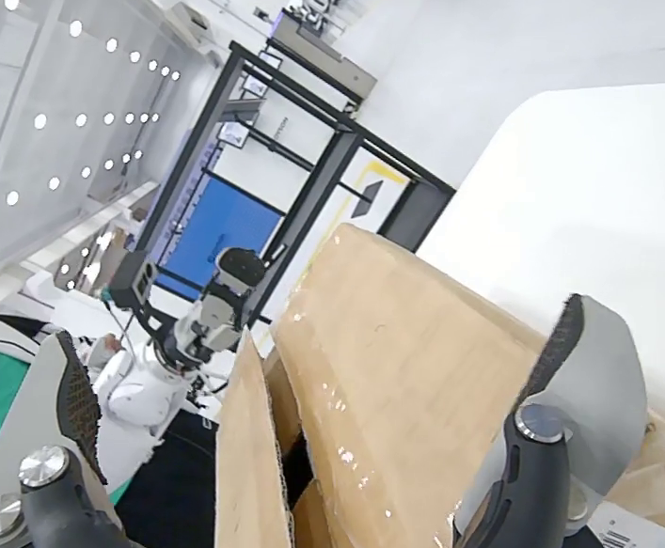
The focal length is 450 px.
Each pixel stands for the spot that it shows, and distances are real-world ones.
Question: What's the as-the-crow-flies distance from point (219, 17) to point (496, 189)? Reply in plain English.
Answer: The vector from point (219, 17) to point (496, 189) has a length of 219.9in.

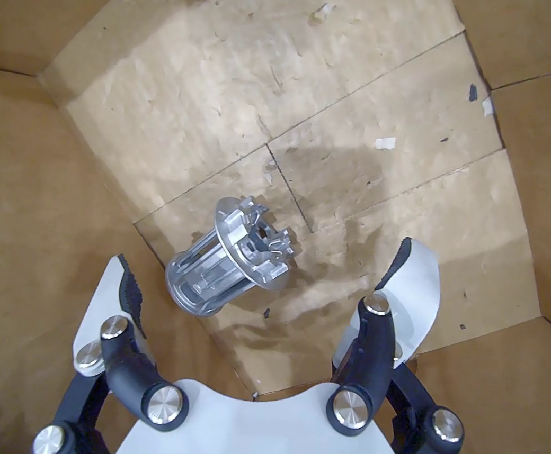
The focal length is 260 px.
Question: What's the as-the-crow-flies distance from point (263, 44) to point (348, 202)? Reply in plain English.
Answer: The vector from point (263, 44) to point (348, 202) has a length of 3.9in.

